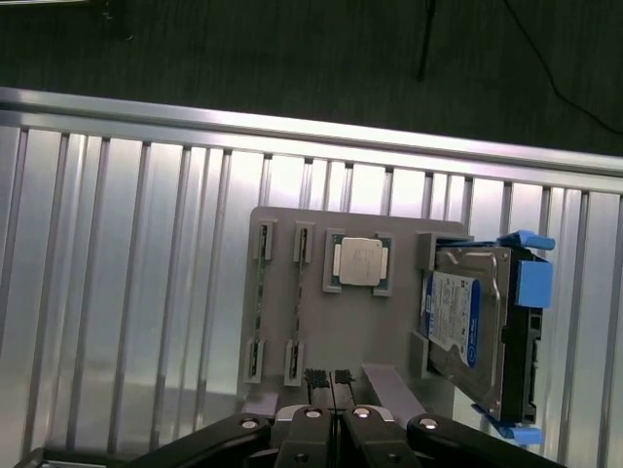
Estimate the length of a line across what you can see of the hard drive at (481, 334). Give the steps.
Physical size: about 10.0 cm
Endpoints: (475, 401), (490, 246)
Size in pixels = sqrt((490 - 475)^2 + (401 - 246)^2) = 156 px
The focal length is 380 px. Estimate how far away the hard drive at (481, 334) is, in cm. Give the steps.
Depth = focal length * physical size / size in pixels = 380 * 10.0 / 156 = 24.4 cm
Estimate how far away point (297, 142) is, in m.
0.38
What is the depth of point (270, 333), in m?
0.36
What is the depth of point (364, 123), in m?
1.23
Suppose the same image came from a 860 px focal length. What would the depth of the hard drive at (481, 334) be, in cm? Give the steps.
Depth = focal length * physical size / size in pixels = 860 * 10.0 / 156 = 55.1 cm
